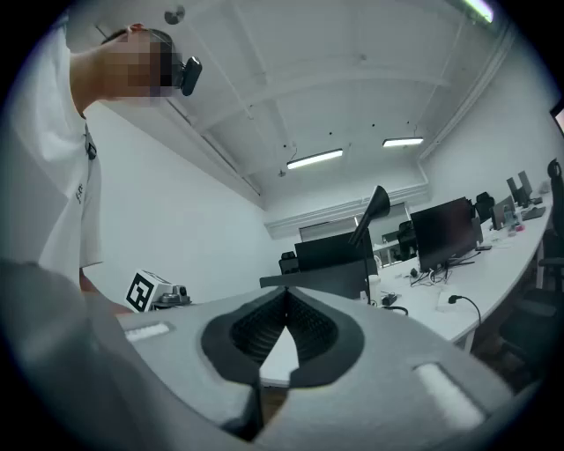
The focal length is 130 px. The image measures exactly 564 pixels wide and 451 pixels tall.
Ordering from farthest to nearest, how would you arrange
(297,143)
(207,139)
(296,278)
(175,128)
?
(297,143) > (207,139) > (175,128) > (296,278)

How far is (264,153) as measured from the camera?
9.763ft

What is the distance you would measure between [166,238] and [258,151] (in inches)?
104.85

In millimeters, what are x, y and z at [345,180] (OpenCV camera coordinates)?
(1902, -1328, 3817)

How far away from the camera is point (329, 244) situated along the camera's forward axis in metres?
1.02

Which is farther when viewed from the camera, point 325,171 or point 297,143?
point 325,171

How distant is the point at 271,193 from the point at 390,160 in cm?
420.1

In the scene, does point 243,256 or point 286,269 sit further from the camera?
point 286,269

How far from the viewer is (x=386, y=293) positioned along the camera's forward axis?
69.7cm

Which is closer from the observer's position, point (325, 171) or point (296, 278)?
point (296, 278)

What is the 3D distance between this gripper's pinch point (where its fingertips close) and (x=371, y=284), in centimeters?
78.7

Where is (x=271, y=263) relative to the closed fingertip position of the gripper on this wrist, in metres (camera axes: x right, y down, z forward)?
(-0.331, 1.042, 3.349)

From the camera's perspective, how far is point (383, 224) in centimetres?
357.0

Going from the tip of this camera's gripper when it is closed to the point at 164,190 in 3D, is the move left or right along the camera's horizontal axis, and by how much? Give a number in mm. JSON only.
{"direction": "left", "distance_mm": 1242}

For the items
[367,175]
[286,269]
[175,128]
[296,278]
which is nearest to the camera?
[296,278]

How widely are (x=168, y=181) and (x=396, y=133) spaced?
4912 millimetres

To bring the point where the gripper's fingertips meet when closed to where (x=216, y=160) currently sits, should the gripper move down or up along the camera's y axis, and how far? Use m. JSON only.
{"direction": "up", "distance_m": 1.325}

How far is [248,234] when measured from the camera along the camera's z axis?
2739mm

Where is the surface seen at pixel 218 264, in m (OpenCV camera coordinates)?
(-0.892, 0.563, 1.638)

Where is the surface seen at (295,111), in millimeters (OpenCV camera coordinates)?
(209, -2108, 2082)

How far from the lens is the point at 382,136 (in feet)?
8.80

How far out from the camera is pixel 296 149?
2.79 metres

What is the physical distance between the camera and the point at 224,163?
8.642 feet

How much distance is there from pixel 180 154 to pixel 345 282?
8.387 feet

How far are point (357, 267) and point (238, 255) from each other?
1.87m

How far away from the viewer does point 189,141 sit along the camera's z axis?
1.79m

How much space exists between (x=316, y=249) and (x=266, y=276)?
89.35 inches
